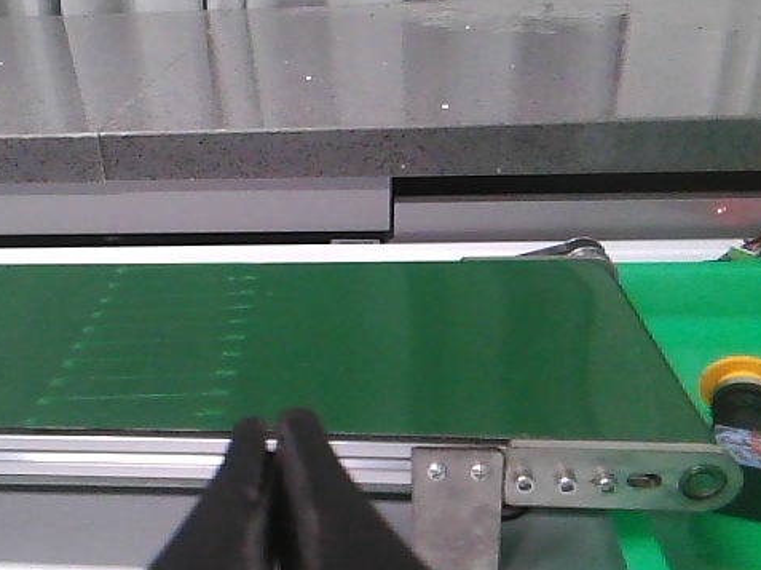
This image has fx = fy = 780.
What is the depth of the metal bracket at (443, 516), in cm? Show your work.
Actual size ≈ 3.3 cm
Opposite edges: (412, 516), (500, 518)
Size in the image = √((500 − 412)² + (518 − 516)²) = 88 px
Depth = focal length × actual size ÷ size in the image = 780 × 3.3 ÷ 88 = 29.2 cm
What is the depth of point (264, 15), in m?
1.075
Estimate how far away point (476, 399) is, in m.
0.319
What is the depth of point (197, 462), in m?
0.314
